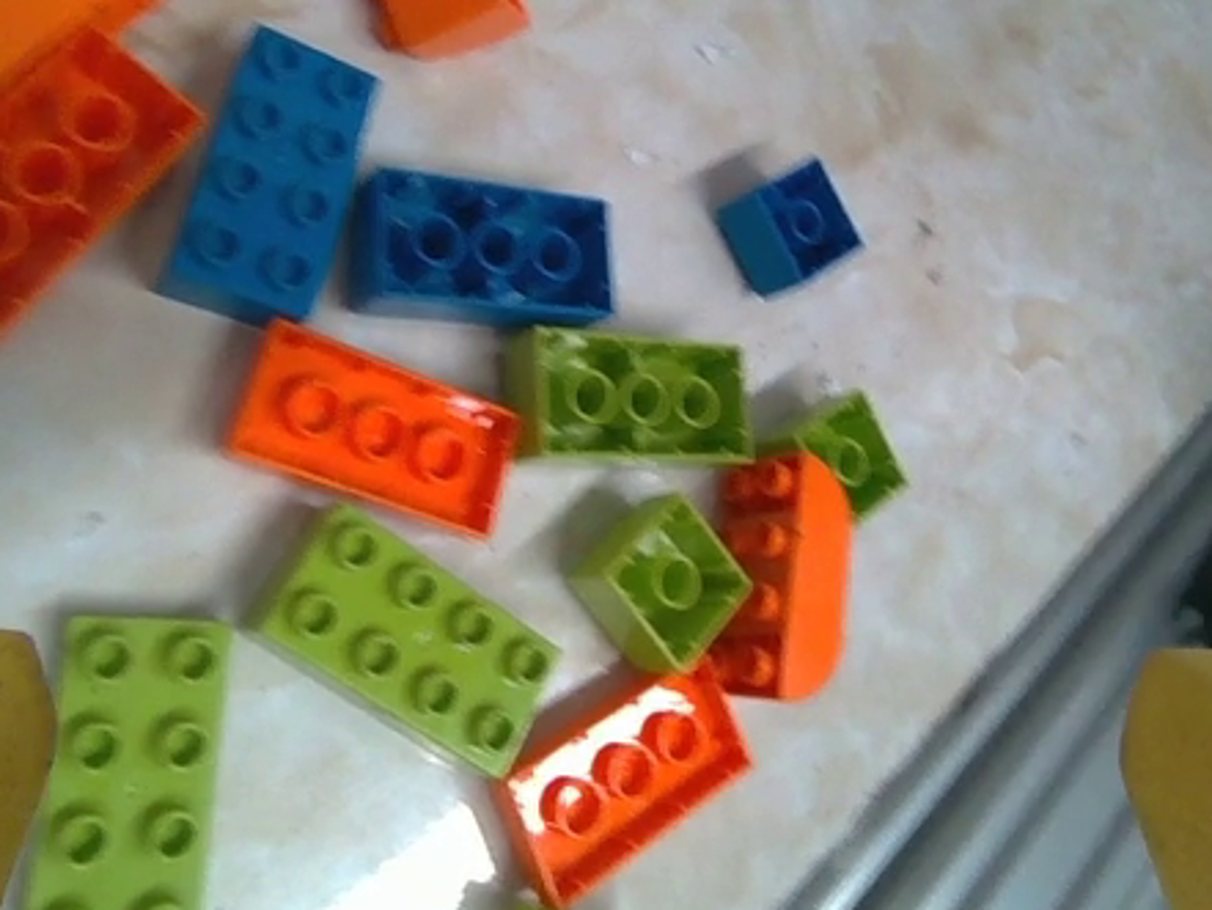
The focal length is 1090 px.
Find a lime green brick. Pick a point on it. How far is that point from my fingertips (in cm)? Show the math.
Where the fingertips would meet: at (589, 695), depth ≈ 9.4 cm
Lime green brick: at (364, 608), depth ≈ 22.7 cm
Ahead = object depth - fingertip depth = 22.7 - 9.4 = 13.3 cm
Right of the fingertips ≈ -4.6 cm
Down from the fingertips ≈ 3.1 cm
Distance = √(ahead² + right² + down²) = √(13.3² + (-4.6)² + 3.1²) = 14.4 cm
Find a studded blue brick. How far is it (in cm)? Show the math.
Pixel: (265, 210)
Edges: (230, 314), (323, 52)
Apparent size = √((323 - 230)² + (314 - 52)²) = 278 px
Real size ≈ 6.6 cm
Distance from the camera = focal length · real size / apparent size = 1090 · 6.6 / 278 = 25.9 cm
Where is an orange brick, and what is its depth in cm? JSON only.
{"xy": [9, 202], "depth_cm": 21.4}
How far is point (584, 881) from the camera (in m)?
0.244
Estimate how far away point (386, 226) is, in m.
0.259
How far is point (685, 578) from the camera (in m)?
0.270
